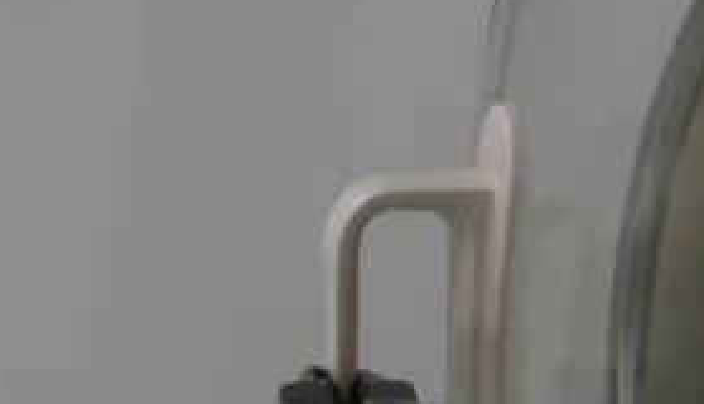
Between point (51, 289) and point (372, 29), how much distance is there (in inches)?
11.14

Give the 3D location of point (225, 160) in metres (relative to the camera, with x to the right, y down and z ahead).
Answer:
(-0.087, -0.028, 0.562)

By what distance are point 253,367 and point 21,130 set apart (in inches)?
8.99

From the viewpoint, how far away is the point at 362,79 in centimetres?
56.4

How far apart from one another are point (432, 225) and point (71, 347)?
10.33 inches

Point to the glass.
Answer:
(674, 102)

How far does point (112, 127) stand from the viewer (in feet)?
1.831

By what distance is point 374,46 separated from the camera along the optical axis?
0.564m

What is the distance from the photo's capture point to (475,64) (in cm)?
56.7

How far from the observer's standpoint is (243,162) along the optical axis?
0.563 metres

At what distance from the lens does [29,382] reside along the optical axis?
22.20 inches

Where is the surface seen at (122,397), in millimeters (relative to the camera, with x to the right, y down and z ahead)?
(-160, 135, 566)

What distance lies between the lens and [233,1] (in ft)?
1.833

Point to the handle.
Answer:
[344, 273]

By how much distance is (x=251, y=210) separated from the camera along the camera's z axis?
1.851 ft

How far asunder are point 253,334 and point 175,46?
0.667ft
